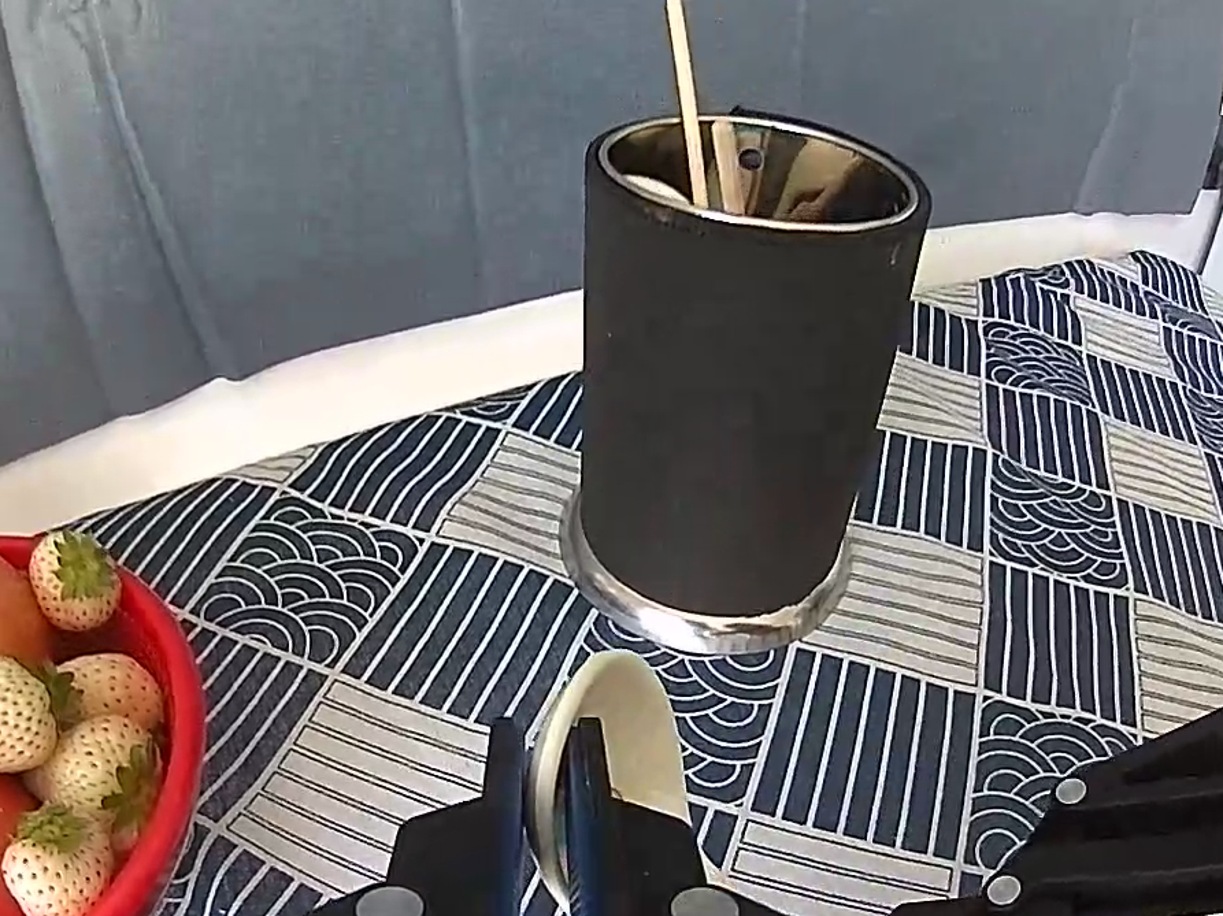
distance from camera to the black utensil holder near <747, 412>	0.24 metres
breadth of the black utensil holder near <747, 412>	0.10 metres
